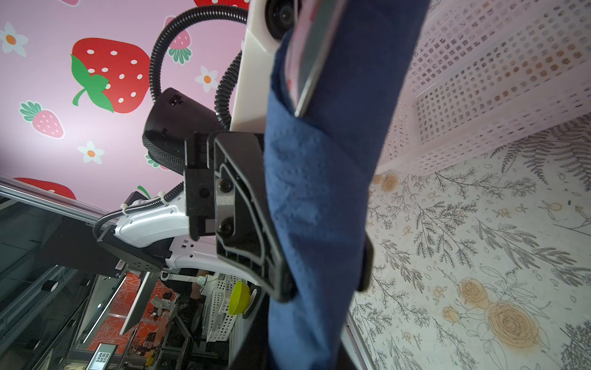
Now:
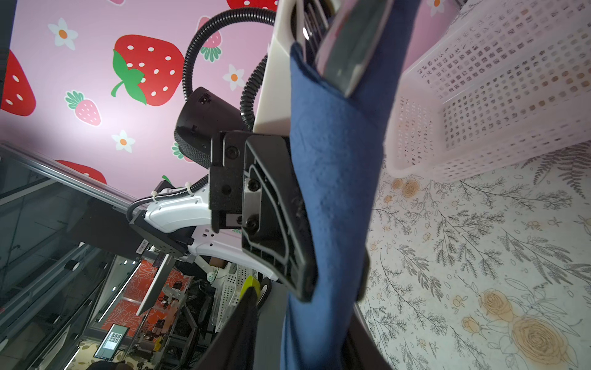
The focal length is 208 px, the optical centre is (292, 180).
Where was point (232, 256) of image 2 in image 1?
[213, 265]
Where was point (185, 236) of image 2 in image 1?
[161, 249]
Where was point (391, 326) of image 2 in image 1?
[378, 322]
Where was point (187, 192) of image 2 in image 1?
[161, 202]
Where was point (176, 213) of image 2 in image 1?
[150, 225]
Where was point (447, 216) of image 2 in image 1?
[425, 209]
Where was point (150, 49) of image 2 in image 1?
[114, 53]
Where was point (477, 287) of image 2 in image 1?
[455, 277]
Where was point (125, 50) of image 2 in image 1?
[85, 55]
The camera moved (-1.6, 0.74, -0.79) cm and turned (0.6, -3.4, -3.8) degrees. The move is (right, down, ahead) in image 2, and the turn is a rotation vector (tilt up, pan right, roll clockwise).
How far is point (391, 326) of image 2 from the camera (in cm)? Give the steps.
Same point in image 1: (378, 322)
Lens distortion: small, but non-square pixels can throw off triangulation
Depth by eye ≈ 34.1 cm
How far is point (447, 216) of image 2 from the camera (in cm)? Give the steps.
Same point in image 1: (425, 209)
Lens distortion: small
With the camera's turn undone = (425, 209) rotated by (-0.6, 3.4, 3.8) degrees = (441, 222)
Disparity in x = 441 − 447 = -6 px, too small to triangulate
Depth by eye ≈ 34.1 cm
